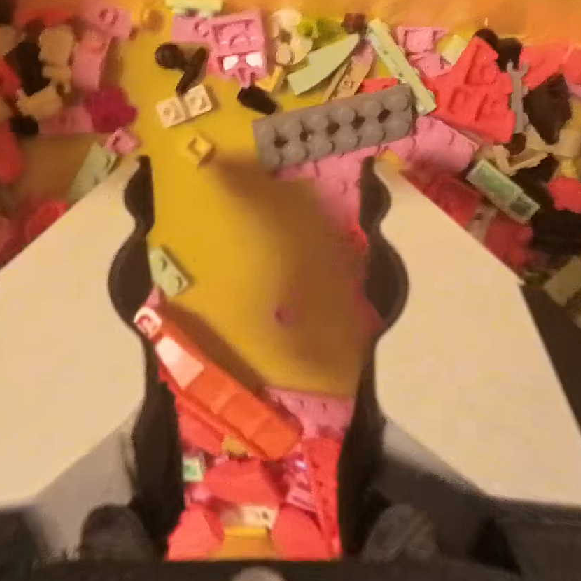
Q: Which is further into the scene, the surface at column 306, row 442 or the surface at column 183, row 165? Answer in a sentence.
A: It's the surface at column 306, row 442.
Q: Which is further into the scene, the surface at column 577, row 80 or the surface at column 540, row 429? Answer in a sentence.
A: It's the surface at column 577, row 80.
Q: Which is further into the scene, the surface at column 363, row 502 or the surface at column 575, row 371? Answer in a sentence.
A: It's the surface at column 363, row 502.
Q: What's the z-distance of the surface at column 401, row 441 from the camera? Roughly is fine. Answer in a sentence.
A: It's about 7cm away.
